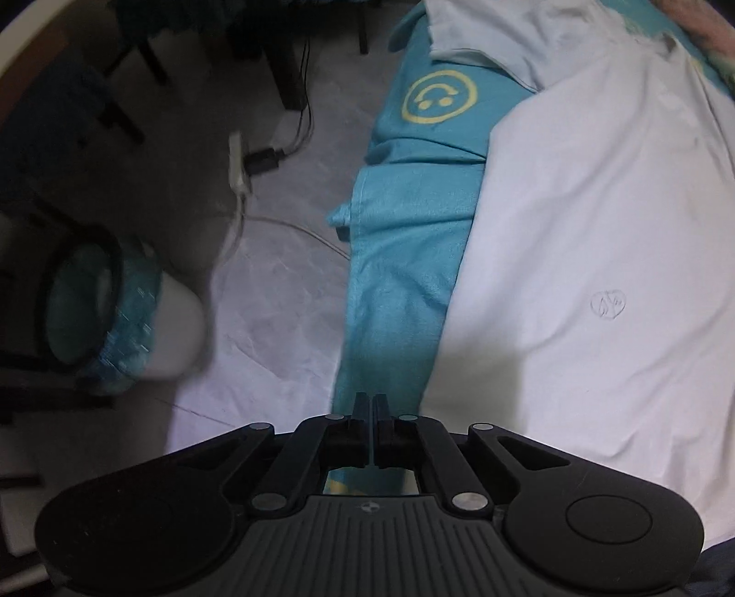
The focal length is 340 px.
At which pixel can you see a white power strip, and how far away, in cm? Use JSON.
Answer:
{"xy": [237, 161], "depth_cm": 62.9}

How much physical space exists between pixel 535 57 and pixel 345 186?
18.71 inches

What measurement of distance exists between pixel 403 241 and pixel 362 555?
0.680 feet

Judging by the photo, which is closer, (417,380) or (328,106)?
(417,380)

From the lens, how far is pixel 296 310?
610 mm

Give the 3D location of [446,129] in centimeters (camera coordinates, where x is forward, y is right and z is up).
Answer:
(25.2, 6.3, 16.1)

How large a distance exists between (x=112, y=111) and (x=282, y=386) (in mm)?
903

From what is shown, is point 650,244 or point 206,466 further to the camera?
point 650,244

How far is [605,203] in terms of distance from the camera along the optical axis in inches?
8.08

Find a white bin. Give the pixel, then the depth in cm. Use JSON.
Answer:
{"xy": [152, 322], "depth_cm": 40.4}

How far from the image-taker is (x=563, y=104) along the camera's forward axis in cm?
21.0

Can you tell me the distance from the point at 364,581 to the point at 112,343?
0.449 m

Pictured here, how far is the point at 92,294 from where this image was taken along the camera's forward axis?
389 millimetres

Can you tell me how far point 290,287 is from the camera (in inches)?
24.38

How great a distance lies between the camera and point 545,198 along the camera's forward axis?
0.692ft

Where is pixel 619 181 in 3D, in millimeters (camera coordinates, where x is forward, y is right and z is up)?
(205, 201, 113)

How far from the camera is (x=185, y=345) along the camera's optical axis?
1.717 feet

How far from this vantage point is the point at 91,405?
547 millimetres

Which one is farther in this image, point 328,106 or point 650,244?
point 328,106
